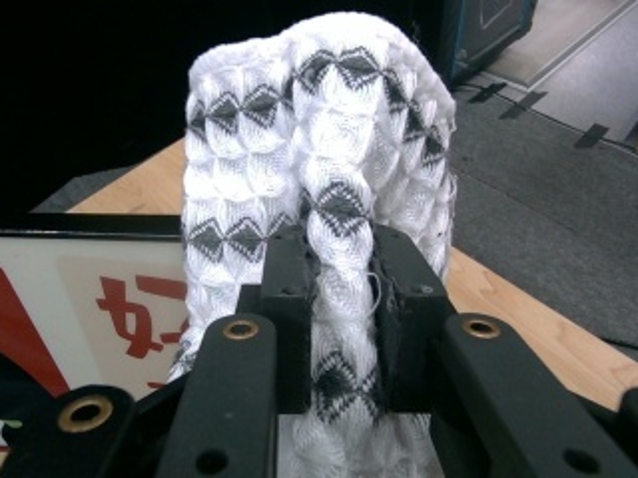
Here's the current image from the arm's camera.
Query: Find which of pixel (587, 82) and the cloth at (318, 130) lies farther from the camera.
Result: pixel (587, 82)
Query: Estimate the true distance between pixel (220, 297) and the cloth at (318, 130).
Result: about 0.049 metres
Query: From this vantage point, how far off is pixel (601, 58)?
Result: about 1.680 metres
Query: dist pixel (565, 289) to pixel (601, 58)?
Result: about 1.087 metres
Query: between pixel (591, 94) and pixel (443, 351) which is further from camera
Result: pixel (591, 94)
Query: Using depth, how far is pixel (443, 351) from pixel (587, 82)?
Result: about 1.896 metres
